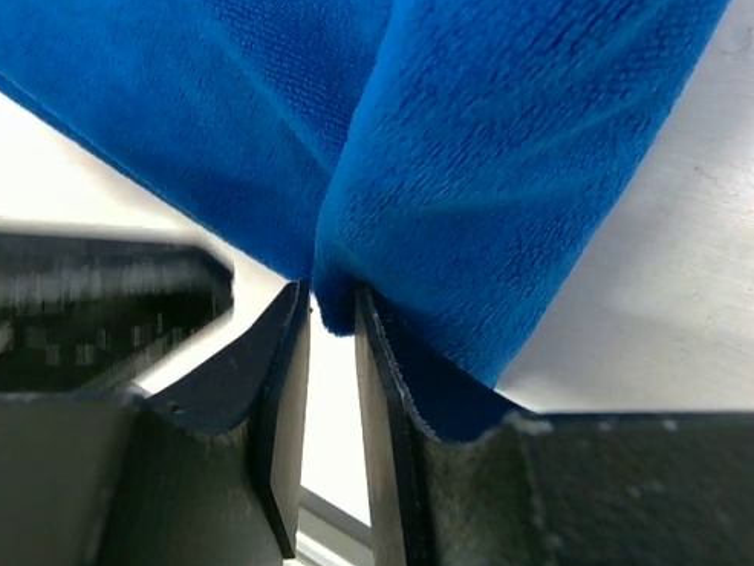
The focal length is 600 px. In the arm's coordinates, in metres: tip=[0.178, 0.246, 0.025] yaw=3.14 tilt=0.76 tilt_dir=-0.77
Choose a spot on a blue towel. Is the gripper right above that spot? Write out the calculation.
Blue towel: at (398, 66)
Going straight down, the gripper lands at: (332, 297)
Gap right in the picture ≈ 0.027 m
Gap up in the picture ≈ 0.059 m
Picture right, in the arm's axes = (cos(yaw), sin(yaw)) = (cos(3.14), sin(3.14)) = (-1.000, 0.002)
Picture up, in the arm's axes = (-sin(yaw), cos(yaw)) = (-0.002, -1.000)
Move = gap right * picture right + gap up * picture up = 0.027 * (-1.000, 0.002) + 0.059 * (-0.002, -1.000) = (-0.027, -0.059) m
Goal = tip + move = (0.178, 0.246) + (-0.027, -0.059) = (0.151, 0.187) m
Distance to move = sqrt((-0.027)^2 + (-0.059)^2) = 0.065 m
Lined up (within 0.02 m)? 0.065 >= 0.02, so no
